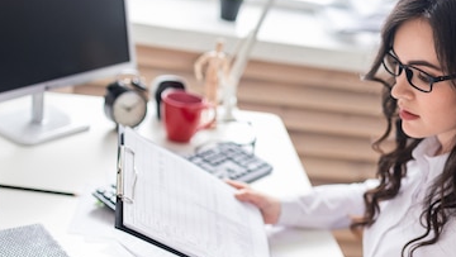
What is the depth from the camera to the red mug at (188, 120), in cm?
164.7
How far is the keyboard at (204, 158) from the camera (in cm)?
157.7
